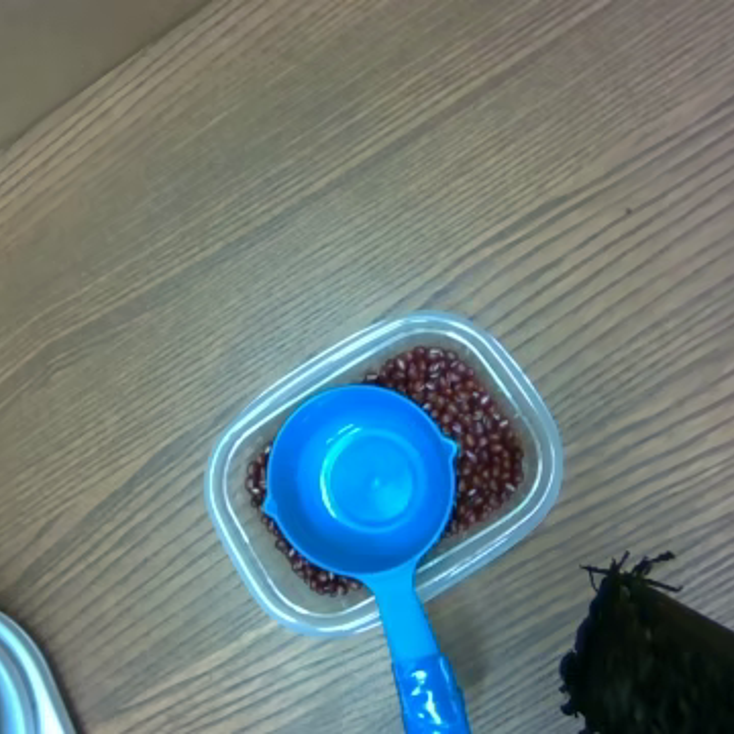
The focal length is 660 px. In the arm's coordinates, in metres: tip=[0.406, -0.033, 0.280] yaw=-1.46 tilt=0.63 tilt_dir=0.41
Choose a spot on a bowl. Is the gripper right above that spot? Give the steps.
Bowl: at (315, 614)
Spot straight below the gripper: (373, 519)
Gap right in the image ≈ -0.026 m
Gap up in the image ≈ -0.042 m
Image right, in the arm's axes = (cos(yaw), sin(yaw)) = (cos(-1.46), sin(-1.46)) = (0.111, -0.994)
Image up, in the arm's axes = (-sin(yaw), cos(yaw)) = (0.994, 0.111)
Move = gap right × image right + gap up × image up = -0.026 × (0.111, -0.994) + (-0.042) × (0.994, 0.111) = (-0.045, 0.021) m
New position = tip + move = (0.406, -0.033) + (-0.045, 0.021) = (0.361, -0.012) m
Length of the move = √((-0.045)² + 0.021²) = 0.050 m
Lined up (within 0.02 m)? 0.050 ≥ 0.02, so no
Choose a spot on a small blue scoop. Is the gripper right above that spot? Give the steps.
Small blue scoop: at (361, 461)
Spot straight below the gripper: (373, 519)
Gap right in the image ≈ -0.005 m
Gap up in the image ≈ 0.028 m
Image right, in the arm's axes = (cos(yaw), sin(yaw)) = (cos(-1.46), sin(-1.46)) = (0.111, -0.994)
Image up, in the arm's axes = (-sin(yaw), cos(yaw)) = (0.994, 0.111)
Move = gap right × image right + gap up × image up = -0.005 × (0.111, -0.994) + 0.028 × (0.994, 0.111) = (0.027, 0.008) m
New position = tip + move = (0.406, -0.033) + (0.027, 0.008) = (0.433, -0.025) m
Length of the move = √(0.027² + 0.008²) = 0.028 m
Lined up (within 0.02 m)? 0.028 ≥ 0.02, so no
